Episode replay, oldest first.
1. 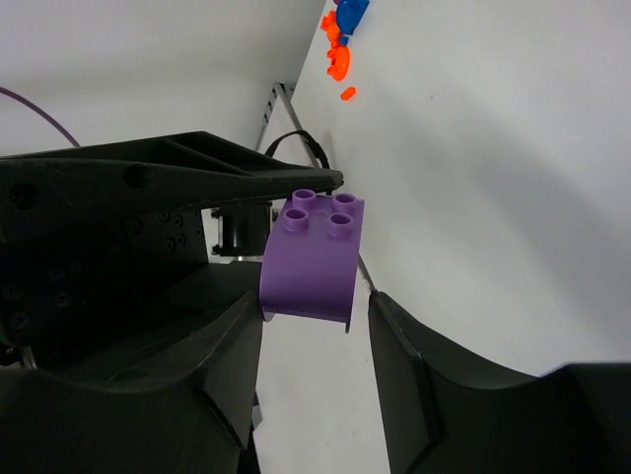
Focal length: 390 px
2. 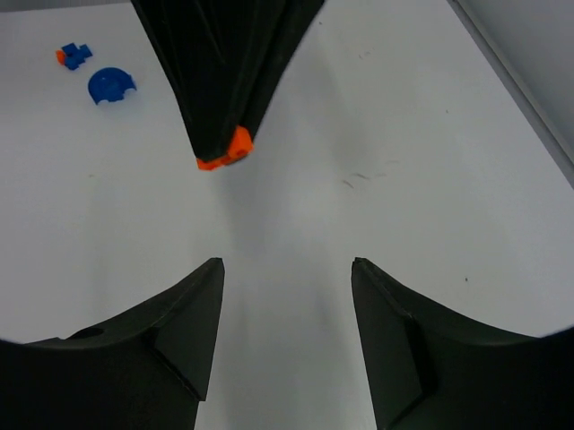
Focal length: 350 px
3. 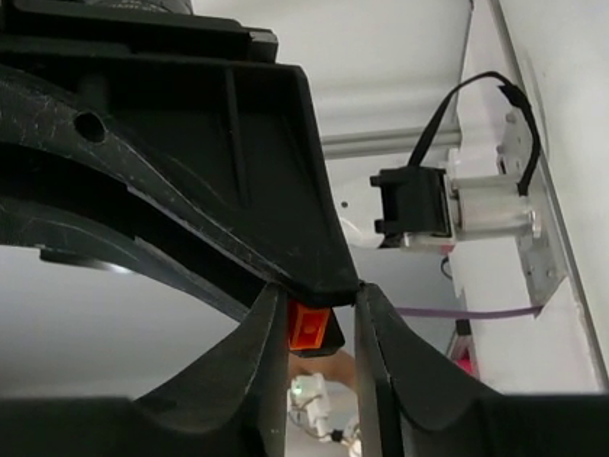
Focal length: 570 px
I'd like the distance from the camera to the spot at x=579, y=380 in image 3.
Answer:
around 48.8 cm
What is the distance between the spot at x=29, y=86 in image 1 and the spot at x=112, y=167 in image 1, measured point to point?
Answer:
around 69.1 cm
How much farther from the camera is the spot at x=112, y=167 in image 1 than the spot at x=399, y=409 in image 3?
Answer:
6.3 cm
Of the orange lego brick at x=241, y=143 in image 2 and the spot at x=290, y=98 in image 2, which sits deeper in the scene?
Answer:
the spot at x=290, y=98 in image 2
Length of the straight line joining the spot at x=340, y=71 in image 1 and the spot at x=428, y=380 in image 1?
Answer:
around 54.3 cm
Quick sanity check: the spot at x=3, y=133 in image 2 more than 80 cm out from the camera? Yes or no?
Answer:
no
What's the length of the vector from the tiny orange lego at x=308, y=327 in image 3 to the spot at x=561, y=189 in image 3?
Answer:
around 43.7 cm
